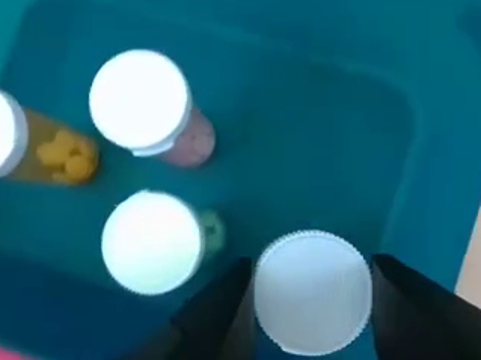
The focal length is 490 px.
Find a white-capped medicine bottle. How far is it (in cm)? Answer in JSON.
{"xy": [309, 292], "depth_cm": 10.3}
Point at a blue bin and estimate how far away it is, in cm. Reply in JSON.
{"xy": [441, 97], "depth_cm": 17.0}
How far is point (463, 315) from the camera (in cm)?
7.4
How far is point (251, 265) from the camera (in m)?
0.101
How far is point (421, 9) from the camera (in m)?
0.138
